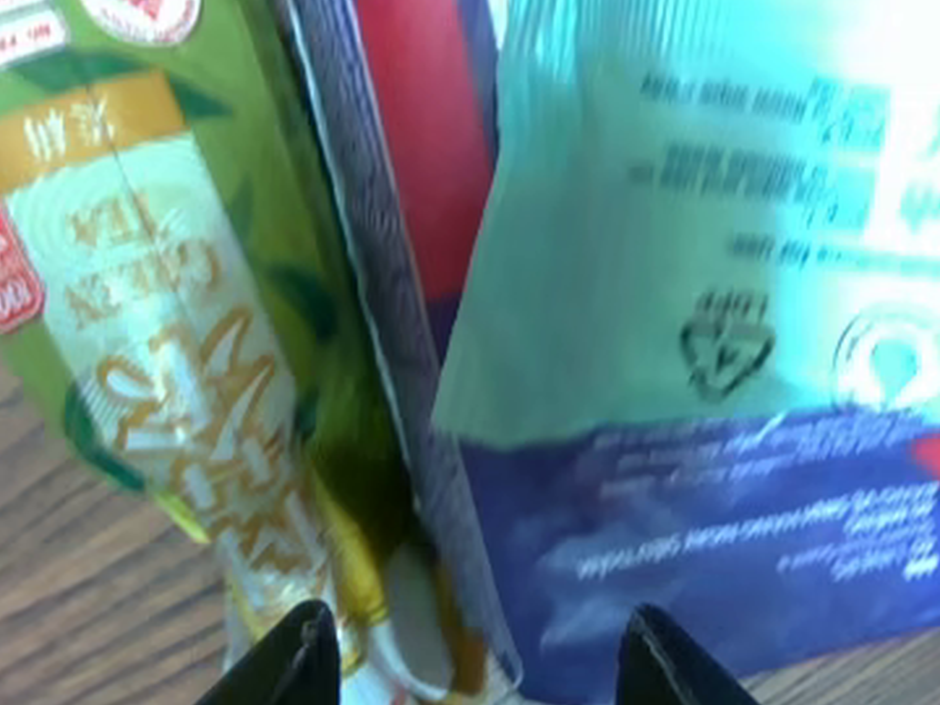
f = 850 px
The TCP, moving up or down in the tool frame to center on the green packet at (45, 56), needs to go 2.4in up.
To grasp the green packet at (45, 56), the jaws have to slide left.
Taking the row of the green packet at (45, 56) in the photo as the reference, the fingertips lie below it.
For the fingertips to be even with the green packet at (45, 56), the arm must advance 1.5in.
